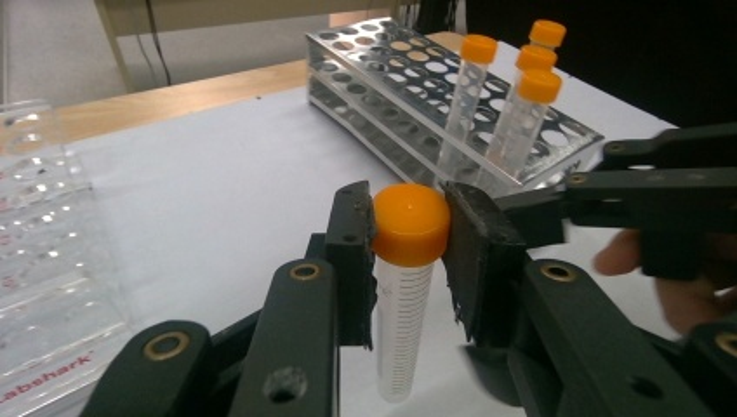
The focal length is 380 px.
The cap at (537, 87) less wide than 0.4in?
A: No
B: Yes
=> A
